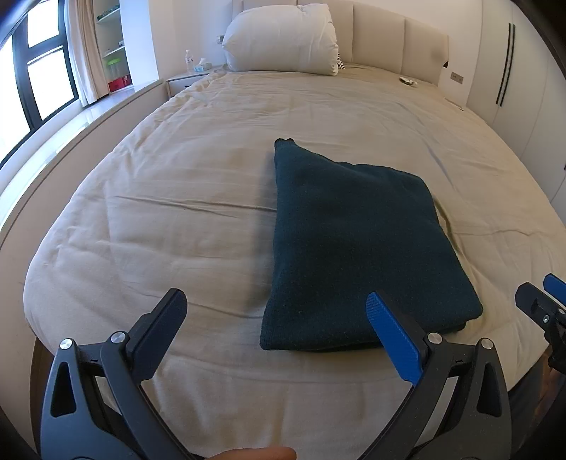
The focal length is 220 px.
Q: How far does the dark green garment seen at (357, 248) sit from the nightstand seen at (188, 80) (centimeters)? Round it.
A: Somewhere around 183 cm.
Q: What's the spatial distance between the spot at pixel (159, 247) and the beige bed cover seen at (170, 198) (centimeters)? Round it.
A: I get 9 cm.
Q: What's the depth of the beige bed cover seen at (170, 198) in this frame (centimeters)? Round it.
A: The beige bed cover seen at (170, 198) sits about 31 cm away.
